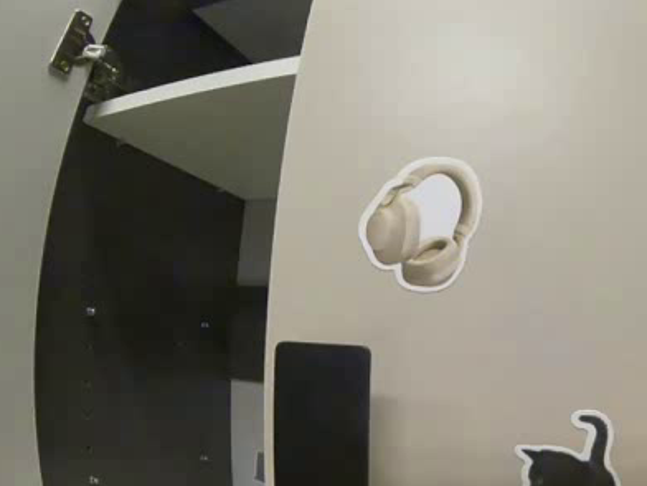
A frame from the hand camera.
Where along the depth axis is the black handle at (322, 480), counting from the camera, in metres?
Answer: 0.153 m.
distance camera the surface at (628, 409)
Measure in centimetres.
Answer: 15.1 cm.
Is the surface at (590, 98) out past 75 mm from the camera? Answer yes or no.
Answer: Yes.
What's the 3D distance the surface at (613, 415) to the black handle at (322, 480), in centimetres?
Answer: 10.2 cm.
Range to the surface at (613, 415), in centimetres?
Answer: 15.2 cm.
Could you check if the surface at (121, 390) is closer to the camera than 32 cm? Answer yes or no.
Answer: No.
